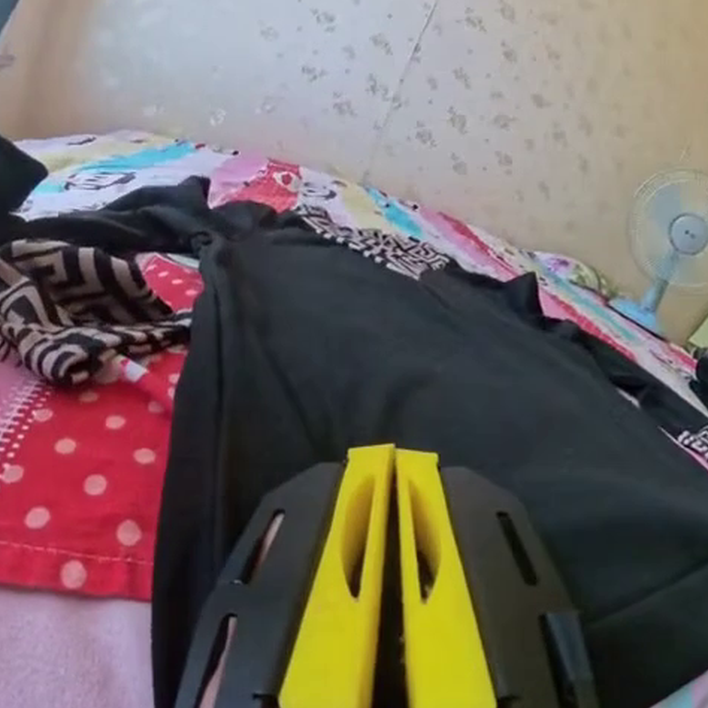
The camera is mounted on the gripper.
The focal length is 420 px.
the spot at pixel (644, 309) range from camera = 147 centimetres
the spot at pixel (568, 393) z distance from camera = 36 centimetres
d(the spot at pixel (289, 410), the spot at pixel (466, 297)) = 42 centimetres
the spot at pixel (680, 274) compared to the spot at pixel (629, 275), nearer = the spot at pixel (680, 274)
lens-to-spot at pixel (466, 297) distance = 56 centimetres
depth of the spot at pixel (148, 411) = 17 centimetres
